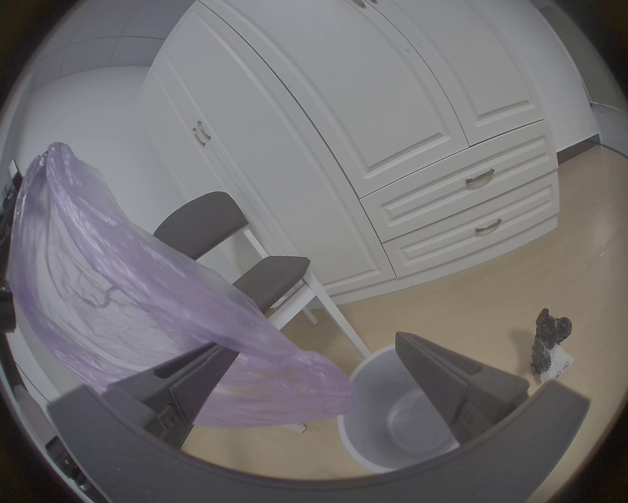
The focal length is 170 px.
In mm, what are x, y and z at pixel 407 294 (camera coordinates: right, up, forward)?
(395, -181, 654)

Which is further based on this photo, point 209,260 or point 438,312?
point 209,260

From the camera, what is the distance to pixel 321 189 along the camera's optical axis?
56.9cm

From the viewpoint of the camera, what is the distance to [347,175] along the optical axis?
0.515 metres

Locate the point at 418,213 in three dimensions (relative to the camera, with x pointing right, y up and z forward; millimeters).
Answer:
(346, 127, 503)

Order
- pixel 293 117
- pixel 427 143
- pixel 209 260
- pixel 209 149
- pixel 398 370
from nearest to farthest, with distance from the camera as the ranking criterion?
pixel 398 370, pixel 427 143, pixel 293 117, pixel 209 149, pixel 209 260

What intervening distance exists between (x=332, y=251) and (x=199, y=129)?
0.801m

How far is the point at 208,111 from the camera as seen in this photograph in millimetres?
503

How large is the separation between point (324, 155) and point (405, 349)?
1.832 ft

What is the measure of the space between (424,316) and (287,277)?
0.514 metres

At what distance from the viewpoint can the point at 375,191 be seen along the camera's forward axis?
51.5 cm

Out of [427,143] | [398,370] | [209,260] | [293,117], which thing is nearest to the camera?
[398,370]

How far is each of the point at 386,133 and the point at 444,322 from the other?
61.9 centimetres

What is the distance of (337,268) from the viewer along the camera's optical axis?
73.1 cm

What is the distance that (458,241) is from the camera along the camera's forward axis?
1.645 ft

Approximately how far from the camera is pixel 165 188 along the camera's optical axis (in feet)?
2.768

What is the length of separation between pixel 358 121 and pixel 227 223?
0.576 meters

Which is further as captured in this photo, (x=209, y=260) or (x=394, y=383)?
(x=209, y=260)

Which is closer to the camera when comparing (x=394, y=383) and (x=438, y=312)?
(x=394, y=383)

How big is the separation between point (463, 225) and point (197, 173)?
3.752 ft

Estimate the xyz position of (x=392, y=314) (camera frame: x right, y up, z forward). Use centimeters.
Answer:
(31.4, -24.9, 62.3)

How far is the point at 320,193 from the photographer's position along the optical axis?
1.891 ft

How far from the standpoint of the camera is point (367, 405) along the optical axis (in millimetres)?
279
